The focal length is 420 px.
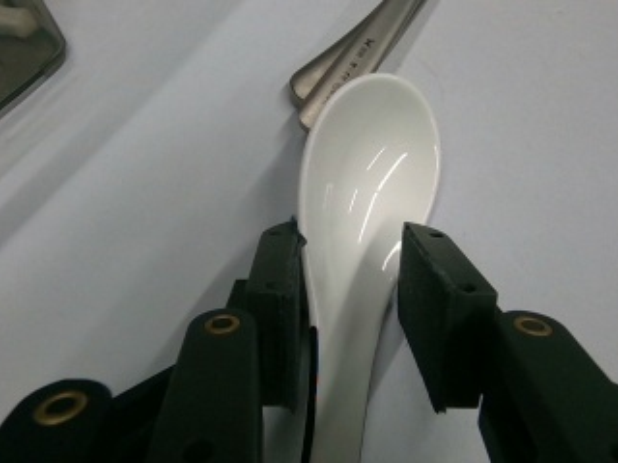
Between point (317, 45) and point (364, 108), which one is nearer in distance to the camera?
point (364, 108)

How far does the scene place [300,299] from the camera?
86mm

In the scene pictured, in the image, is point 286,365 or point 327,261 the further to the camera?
point 327,261

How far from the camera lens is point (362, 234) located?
10.1cm

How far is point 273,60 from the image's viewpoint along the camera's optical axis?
141 mm

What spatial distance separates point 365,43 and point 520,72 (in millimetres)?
57

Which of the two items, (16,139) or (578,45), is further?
(578,45)

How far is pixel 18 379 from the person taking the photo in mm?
101

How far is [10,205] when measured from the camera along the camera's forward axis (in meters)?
0.117

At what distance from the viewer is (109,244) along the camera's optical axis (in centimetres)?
11.5

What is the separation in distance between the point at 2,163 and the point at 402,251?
116 millimetres

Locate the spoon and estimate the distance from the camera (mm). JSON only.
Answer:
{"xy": [369, 193], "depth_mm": 104}

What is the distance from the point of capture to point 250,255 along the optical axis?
0.116 m

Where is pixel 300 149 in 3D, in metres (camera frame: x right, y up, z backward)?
(-0.003, 0.025, -0.129)

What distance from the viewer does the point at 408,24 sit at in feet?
0.479

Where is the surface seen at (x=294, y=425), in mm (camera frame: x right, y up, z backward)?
(-3, -40, -87)

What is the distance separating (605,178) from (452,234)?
5.8cm

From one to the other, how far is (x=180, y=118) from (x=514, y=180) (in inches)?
4.17
